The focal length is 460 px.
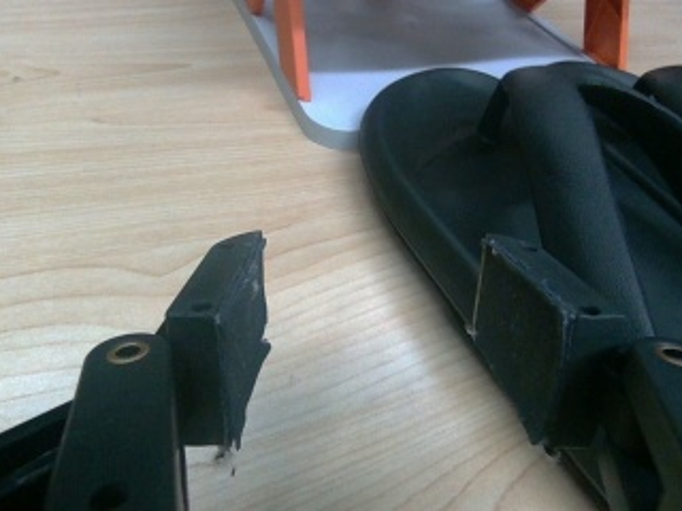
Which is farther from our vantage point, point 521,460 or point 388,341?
point 388,341

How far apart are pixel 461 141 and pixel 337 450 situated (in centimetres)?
15.6

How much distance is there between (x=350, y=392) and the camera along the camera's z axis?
0.159 meters

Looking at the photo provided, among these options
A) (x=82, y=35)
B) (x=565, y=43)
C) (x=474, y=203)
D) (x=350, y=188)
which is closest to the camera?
(x=474, y=203)

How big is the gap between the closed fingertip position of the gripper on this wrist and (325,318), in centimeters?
6.7

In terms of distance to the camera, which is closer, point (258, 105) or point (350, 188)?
point (350, 188)

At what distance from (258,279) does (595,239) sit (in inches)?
3.99

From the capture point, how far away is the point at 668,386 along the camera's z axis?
6.2 cm

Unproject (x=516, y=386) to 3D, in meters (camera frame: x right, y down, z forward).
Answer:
(0.033, 0.025, 0.088)

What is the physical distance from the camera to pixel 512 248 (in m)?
0.096

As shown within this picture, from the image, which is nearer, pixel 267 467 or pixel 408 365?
pixel 267 467

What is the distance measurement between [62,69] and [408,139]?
206mm

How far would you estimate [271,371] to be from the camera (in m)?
0.159

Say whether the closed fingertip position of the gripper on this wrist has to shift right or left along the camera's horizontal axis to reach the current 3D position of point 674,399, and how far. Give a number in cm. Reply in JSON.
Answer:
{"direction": "right", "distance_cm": 3.6}

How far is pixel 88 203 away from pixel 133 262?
42 mm

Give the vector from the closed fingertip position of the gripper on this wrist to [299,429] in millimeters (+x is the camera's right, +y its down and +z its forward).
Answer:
(-20, 48, 34)

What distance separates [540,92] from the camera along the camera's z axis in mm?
182

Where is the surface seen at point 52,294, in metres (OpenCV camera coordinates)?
(-0.106, 0.014, 0.166)

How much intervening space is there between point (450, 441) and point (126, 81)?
255 mm

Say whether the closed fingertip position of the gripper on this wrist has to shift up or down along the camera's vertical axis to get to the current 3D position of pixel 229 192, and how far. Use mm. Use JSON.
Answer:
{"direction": "up", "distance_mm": 37}

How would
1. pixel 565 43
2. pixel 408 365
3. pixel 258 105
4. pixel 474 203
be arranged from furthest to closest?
pixel 565 43
pixel 258 105
pixel 474 203
pixel 408 365

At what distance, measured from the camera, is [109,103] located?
0.248 meters

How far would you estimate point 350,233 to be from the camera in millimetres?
210

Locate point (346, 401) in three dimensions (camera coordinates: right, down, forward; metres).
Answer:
(0.002, 0.049, 0.157)

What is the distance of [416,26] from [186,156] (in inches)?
8.57

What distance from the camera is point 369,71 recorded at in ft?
0.954

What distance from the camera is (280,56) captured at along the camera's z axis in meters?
0.269
